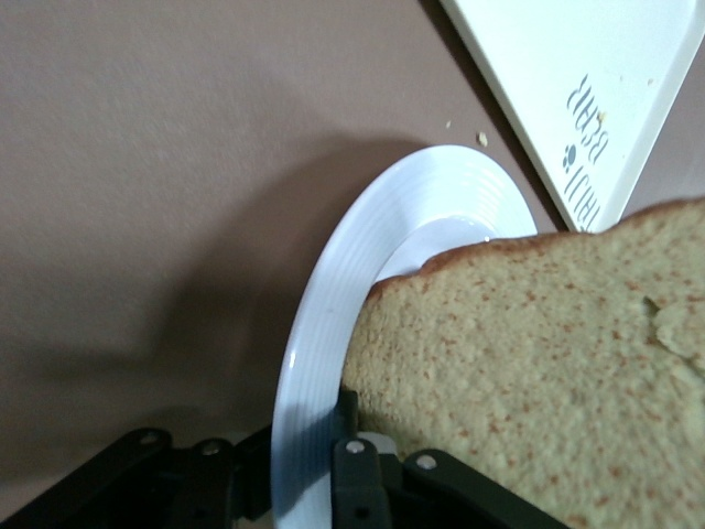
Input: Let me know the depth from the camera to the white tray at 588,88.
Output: 0.294 metres.
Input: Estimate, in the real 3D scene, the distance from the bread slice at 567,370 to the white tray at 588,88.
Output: 0.254 metres.
